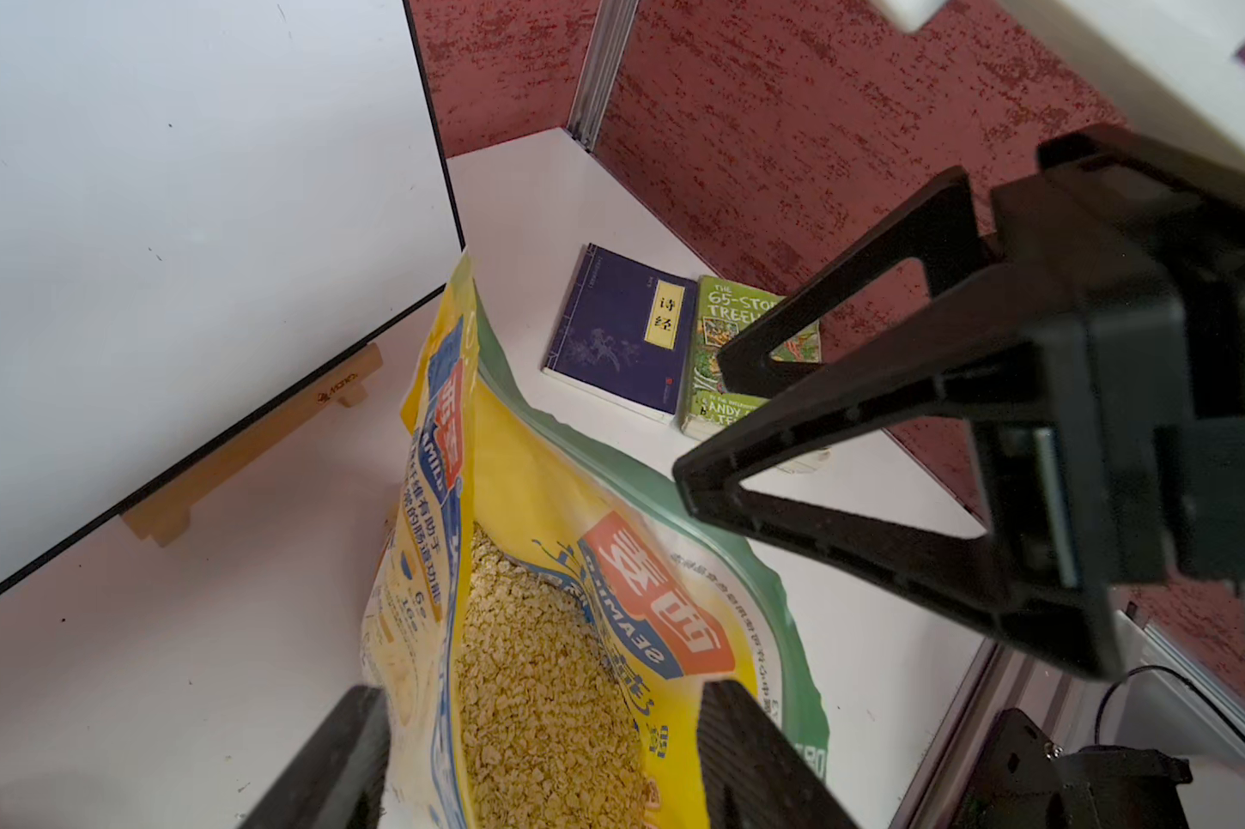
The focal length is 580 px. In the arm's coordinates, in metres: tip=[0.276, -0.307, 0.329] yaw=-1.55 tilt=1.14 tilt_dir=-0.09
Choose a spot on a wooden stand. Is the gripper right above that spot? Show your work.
Wooden stand: at (158, 520)
Spot straight below the gripper: (416, 821)
Offset right in the picture ≈ -0.176 m
Offset up in the picture ≈ 0.137 m
Picture right, in the arm's axes = (cos(yaw), sin(yaw)) = (cos(-1.55), sin(-1.55)) = (0.021, -1.000)
Picture up, in the arm's axes = (-sin(yaw), cos(yaw)) = (1.000, 0.021)
Move = offset right × picture right + offset up × picture up = -0.176 × (0.021, -1.000) + 0.137 × (1.000, 0.021) = (0.133, 0.179) m
Goal = tip + move = (0.276, -0.307) + (0.133, 0.179) = (0.409, -0.128) m
Length of the move = √(0.133² + 0.179²) = 0.223 m
Lined up (within 0.02 m)? 0.223 ≥ 0.02, so no
